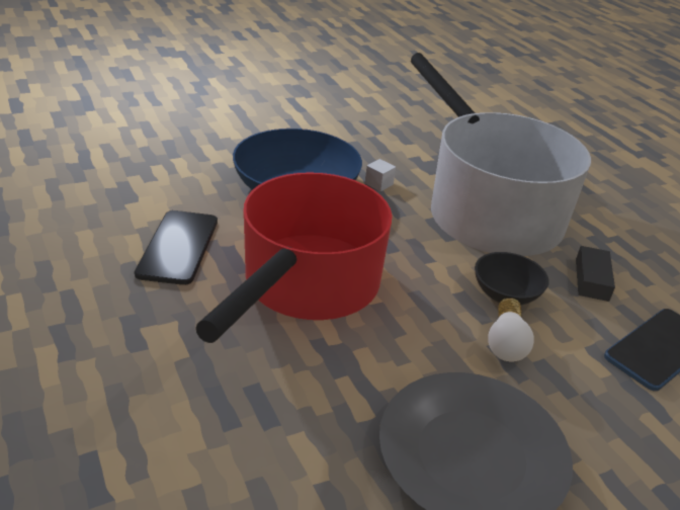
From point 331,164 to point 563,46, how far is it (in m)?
0.885

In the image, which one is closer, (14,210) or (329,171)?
(14,210)

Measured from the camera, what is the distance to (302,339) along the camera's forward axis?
75.5 centimetres

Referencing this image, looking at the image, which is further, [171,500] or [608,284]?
[608,284]

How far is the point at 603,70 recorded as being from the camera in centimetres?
152.3

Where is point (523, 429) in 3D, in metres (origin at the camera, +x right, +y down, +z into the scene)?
(0.178, 0.170, 0.667)

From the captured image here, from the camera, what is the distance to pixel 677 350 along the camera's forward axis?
77.7 cm

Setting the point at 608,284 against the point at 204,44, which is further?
the point at 204,44

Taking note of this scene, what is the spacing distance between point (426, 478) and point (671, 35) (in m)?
1.598

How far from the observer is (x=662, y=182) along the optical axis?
1.119m

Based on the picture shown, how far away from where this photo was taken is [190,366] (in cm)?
71.0

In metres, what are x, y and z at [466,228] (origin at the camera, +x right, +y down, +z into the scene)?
(0.169, -0.036, 0.914)

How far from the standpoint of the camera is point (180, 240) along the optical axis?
870 mm

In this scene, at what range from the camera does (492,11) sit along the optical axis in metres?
1.809

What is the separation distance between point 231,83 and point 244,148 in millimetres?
336

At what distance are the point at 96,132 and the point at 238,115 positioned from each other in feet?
0.759

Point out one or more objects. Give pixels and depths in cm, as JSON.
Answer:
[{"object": "plate", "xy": [475, 445], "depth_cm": 65.2}, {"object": "bulb", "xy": [510, 333], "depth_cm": 72.5}, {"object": "pot", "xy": [496, 199], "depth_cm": 86.9}, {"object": "cube", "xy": [379, 175], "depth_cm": 100.9}]

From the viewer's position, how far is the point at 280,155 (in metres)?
1.045
